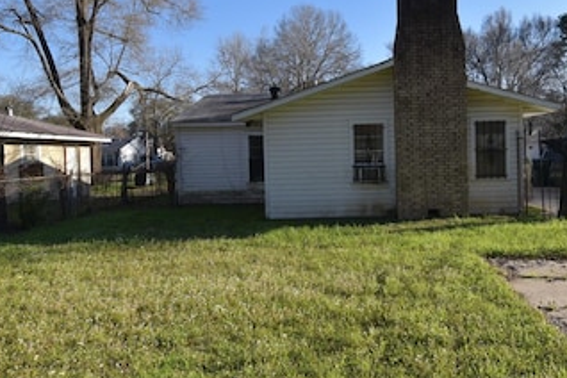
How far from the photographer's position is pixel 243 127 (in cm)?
1901

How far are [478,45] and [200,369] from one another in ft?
154

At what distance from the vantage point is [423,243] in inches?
360

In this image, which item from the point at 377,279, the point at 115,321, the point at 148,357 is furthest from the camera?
the point at 377,279

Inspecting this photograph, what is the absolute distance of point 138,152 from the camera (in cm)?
6350

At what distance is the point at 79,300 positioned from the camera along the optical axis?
21.8ft

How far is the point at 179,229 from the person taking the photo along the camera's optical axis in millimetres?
12454

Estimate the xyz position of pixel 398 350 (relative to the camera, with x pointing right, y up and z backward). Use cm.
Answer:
(94, -130, -446)

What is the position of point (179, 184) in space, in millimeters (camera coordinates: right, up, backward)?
(-3402, 170, -19114)

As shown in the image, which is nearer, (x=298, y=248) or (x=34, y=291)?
(x=34, y=291)

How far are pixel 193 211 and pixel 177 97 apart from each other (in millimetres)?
23205

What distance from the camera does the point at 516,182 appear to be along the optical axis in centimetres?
1245

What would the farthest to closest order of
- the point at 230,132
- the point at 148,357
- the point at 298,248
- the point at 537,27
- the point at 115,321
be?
the point at 537,27
the point at 230,132
the point at 298,248
the point at 115,321
the point at 148,357

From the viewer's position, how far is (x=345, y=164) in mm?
13006

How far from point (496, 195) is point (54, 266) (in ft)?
30.3

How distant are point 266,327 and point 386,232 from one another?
18.6 ft

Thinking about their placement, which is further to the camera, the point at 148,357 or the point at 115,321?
the point at 115,321

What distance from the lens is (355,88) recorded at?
1277 centimetres

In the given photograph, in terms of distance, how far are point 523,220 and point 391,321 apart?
742 centimetres

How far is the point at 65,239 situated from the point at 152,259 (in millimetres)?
3598

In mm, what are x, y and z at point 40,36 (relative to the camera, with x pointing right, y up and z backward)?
(-12374, 7895, -30044)

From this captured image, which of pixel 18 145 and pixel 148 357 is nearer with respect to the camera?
pixel 148 357

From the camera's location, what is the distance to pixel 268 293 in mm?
6459
